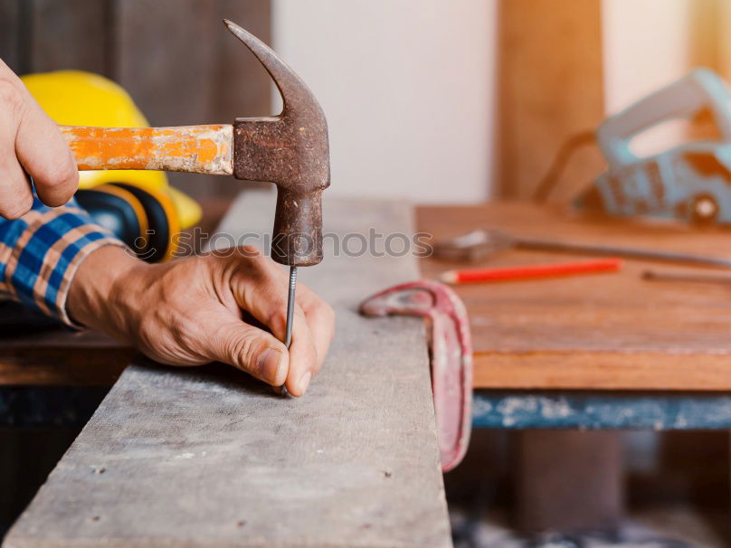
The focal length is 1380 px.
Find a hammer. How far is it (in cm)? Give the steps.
Location: (241, 157)
Edges: (59, 127), (327, 182)
Apparent size = √((327 − 59)² + (182 − 127)²) = 274 px
True size ≈ 16.8 cm
Depth = focal length × true size ÷ apparent size = 1380 × 16.8 ÷ 274 = 84.6 cm
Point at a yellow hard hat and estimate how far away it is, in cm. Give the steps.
Location: (102, 112)
Edges: (50, 72), (196, 222)
Apparent size = √((196 − 50)² + (222 − 72)²) = 209 px
True size ≈ 20.1 cm
Depth = focal length × true size ÷ apparent size = 1380 × 20.1 ÷ 209 = 132.7 cm
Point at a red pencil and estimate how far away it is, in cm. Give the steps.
Location: (531, 270)
Edges: (439, 278), (621, 263)
Apparent size = √((621 − 439)² + (278 − 263)²) = 183 px
True size ≈ 15.2 cm
Depth = focal length × true size ÷ apparent size = 1380 × 15.2 ÷ 183 = 114.6 cm
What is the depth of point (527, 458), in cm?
150.0
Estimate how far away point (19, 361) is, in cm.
93.9
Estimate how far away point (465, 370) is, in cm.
91.5
